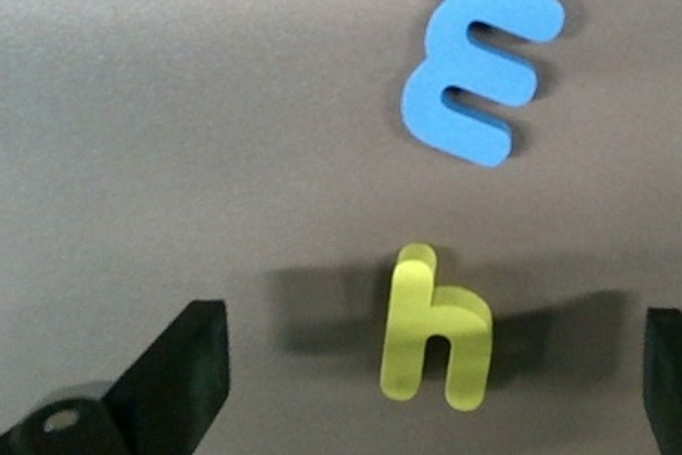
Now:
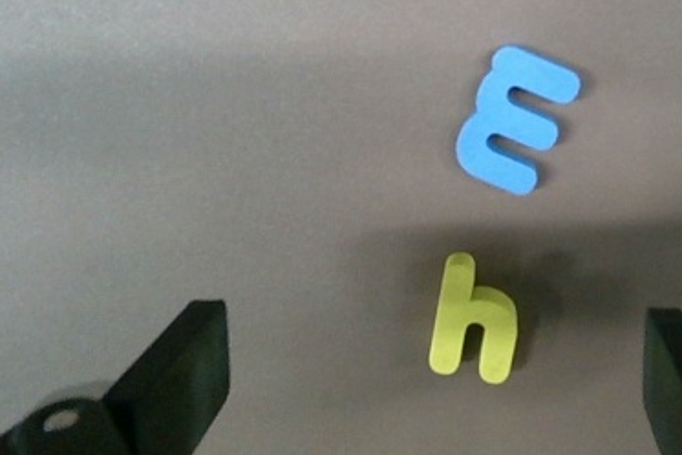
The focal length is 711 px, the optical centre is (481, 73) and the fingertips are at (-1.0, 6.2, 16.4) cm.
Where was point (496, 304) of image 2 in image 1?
[463, 309]
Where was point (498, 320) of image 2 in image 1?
[466, 330]
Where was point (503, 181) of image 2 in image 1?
[466, 149]
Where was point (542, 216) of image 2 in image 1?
[518, 195]
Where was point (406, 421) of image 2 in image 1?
out of view
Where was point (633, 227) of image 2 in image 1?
[637, 206]
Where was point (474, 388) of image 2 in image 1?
[440, 419]
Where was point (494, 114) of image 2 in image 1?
[451, 59]
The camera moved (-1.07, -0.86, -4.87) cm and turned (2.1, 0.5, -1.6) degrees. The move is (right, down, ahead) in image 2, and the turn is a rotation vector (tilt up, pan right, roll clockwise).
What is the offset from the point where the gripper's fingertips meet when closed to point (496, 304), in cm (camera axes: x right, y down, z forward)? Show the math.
Same point in image 1: (463, 309)
Lens distortion: small
With the camera's turn undone = (463, 309) rotated by (-2.1, -0.5, 1.6) degrees = (449, 338)
Shift in x = 449 - 496 = -47 px
Pixels from centre = 449 - 481 = -32 px
Depth = (focal length * move right - pixels from centre * move ahead) / shift = (711 * (-1.07) - (-32) * (-4.87)) / (-47) = (-760.77 - 155.84) / (-47) = -916.61 / (-47) = 19.5 cm
Right of the camera = (x - centre x) * depth / focal length = (496 - 481) * 19.5 / 711 = 0.4 cm
Down from the camera = (y - centre y) * depth / focal length = (304 - 73) * 19.5 / 711 = 6.3 cm
Offset = (right, down, depth) - fingertips = (0.4, 6.3, 19.5) - (-1.0, 6.2, 16.4) = (1.4, 0.1, 3.1) cm
Between the fingers? no
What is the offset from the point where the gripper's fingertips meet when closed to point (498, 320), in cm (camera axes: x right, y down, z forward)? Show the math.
Same point in image 1: (466, 330)
Lens distortion: small
With the camera's turn undone = (466, 330) rotated by (-2.1, -0.5, 1.6) degrees = (452, 359)
Shift in x = 452 - 498 = -46 px
Pixels from centre = 452 - 481 = -29 px
Depth = (focal length * move right - pixels from centre * move ahead) / shift = (711 * (-1.07) - (-29) * (-4.87)) / (-46) = (-760.77 - 141.23) / (-46) = -902 / (-46) = 19.6 cm
Right of the camera = (x - centre x) * depth / focal length = (498 - 481) * 19.6 / 711 = 0.5 cm
Down from the camera = (y - centre y) * depth / focal length = (320 - 73) * 19.6 / 711 = 6.8 cm
Offset = (right, down, depth) - fingertips = (0.5, 6.8, 19.6) - (-1.0, 6.2, 16.4) = (1.5, 0.6, 3.2) cm
Between the fingers? no
